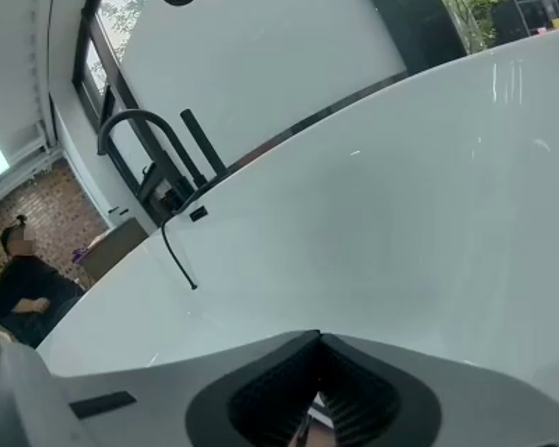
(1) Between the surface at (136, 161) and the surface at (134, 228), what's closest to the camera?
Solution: The surface at (134, 228)
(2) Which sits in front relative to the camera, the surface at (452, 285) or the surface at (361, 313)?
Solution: The surface at (452, 285)
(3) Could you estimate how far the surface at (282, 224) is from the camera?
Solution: 16.6in
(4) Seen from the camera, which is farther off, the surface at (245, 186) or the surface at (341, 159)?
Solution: The surface at (245, 186)
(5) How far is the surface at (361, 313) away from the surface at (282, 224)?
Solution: 9.5in
